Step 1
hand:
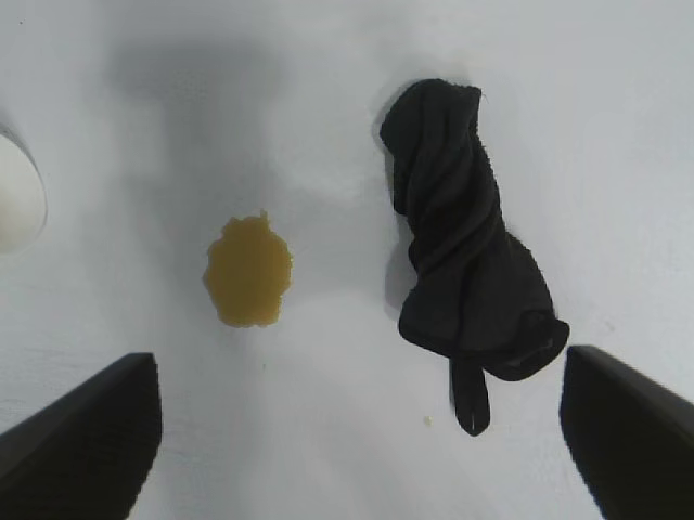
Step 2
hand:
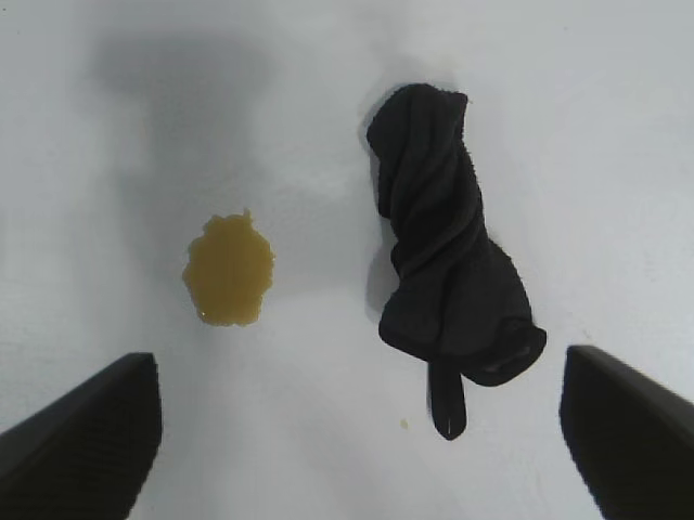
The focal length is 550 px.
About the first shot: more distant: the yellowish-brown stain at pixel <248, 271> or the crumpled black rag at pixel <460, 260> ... yellowish-brown stain
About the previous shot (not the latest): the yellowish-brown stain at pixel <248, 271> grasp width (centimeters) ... 4.8
